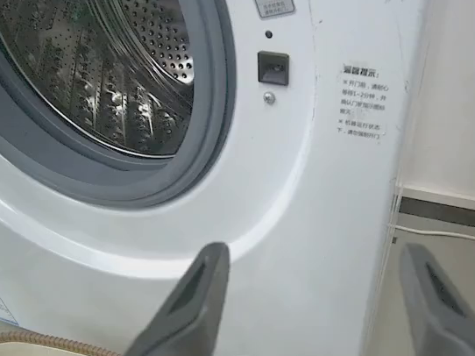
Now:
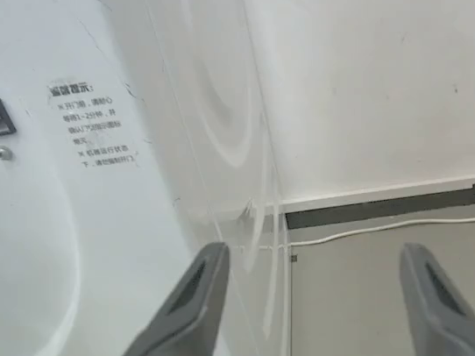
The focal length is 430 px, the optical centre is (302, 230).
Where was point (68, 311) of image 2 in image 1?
[254, 232]
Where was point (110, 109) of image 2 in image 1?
[383, 95]
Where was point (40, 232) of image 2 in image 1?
[263, 165]
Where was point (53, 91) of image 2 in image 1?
[345, 68]
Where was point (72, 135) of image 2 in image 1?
[341, 105]
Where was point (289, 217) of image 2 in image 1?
[403, 201]
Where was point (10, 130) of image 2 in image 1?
[284, 82]
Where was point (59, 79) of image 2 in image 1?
[355, 61]
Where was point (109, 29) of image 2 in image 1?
[416, 36]
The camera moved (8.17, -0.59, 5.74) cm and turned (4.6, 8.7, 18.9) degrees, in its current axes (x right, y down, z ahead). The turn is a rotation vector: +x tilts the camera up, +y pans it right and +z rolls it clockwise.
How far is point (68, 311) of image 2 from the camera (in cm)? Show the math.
Same point in image 1: (254, 232)
Lens distortion: small
Without the rotation = (254, 232) rotated by (-4.6, -8.7, -18.9) degrees = (196, 294)
Parallax in x = 196 − 68 = 128 px
Pixels from centre = 196 − 302 = -106 px
Depth = (focal length × move right − pixels from centre × move ahead) / parallax = (430 × 8.17 − (-106) × 5.74) / 128 = (3513.1 − (-608.44)) / 128 = 4121.54 / 128 = 32.2 cm
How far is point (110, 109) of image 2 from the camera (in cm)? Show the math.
Same point in image 1: (383, 95)
Lens distortion: small
Without the rotation = (383, 95) rotated by (-4.6, -8.7, -18.9) degrees = (276, 125)
Parallax in x = 276 − 110 = 166 px
Pixels from centre = 276 − 302 = -26 px
Depth = (focal length × move right − pixels from centre × move ahead) / parallax = (430 × 8.17 − (-26) × 5.74) / 166 = (3513.1 − (-149.24)) / 166 = 3662.34 / 166 = 22.1 cm
